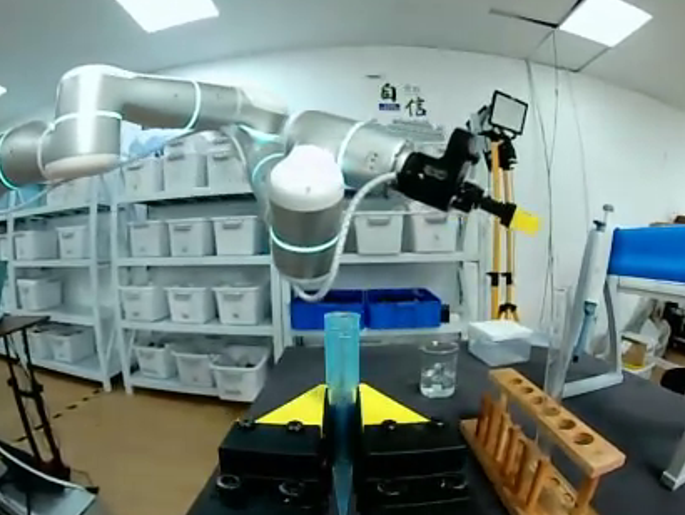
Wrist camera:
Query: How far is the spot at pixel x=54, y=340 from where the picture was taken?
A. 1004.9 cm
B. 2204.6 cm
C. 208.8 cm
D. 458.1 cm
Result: C. 208.8 cm
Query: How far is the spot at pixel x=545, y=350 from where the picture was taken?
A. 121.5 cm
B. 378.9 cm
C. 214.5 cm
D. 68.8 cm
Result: D. 68.8 cm
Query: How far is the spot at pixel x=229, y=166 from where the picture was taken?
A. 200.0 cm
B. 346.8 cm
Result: A. 200.0 cm
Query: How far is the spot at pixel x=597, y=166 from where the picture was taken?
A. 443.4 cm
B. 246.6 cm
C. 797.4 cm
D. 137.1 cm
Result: B. 246.6 cm
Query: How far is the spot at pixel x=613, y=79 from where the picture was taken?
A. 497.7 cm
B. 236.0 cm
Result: B. 236.0 cm
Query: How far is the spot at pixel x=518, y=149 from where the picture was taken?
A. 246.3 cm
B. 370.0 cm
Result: A. 246.3 cm
